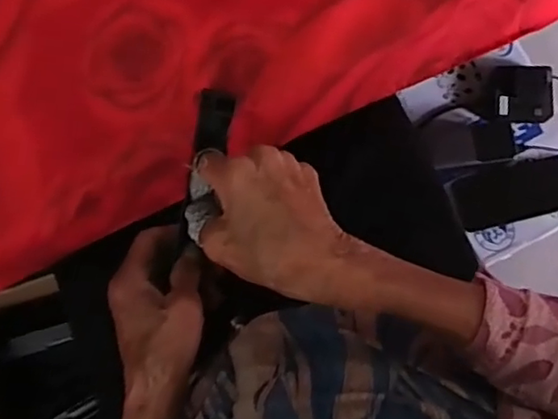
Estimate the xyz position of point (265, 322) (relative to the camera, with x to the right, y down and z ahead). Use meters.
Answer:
(-0.009, 0.081, 0.443)

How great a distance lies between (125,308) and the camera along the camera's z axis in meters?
0.407

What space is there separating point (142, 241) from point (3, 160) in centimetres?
11.7

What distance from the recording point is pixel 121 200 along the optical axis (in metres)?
0.474

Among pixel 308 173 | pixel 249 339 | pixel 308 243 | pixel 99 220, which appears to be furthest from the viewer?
pixel 99 220

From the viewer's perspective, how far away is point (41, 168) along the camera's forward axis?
17.37 inches

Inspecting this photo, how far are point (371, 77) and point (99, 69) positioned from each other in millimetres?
211

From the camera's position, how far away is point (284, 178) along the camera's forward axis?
1.210 feet

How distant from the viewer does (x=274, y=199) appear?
355mm

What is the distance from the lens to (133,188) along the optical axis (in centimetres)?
46.5

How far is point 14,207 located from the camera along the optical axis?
44.1 cm

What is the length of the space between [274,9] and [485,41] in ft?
0.702

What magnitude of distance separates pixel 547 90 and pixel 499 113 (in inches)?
2.71

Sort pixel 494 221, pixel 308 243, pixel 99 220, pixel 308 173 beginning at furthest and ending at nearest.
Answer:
pixel 494 221 → pixel 99 220 → pixel 308 173 → pixel 308 243

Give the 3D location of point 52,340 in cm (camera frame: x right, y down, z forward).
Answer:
(-30.4, 17.4, 83.4)

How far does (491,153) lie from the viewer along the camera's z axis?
31.14 inches

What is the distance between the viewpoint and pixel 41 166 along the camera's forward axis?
441mm

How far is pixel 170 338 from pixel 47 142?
169mm

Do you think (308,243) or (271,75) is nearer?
(308,243)

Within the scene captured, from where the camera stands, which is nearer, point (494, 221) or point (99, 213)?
point (99, 213)

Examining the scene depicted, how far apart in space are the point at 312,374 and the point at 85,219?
0.206 m

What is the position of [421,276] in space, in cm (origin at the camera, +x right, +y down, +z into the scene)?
(8.8, 4.1, 37.5)

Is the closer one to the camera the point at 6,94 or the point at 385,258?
the point at 385,258
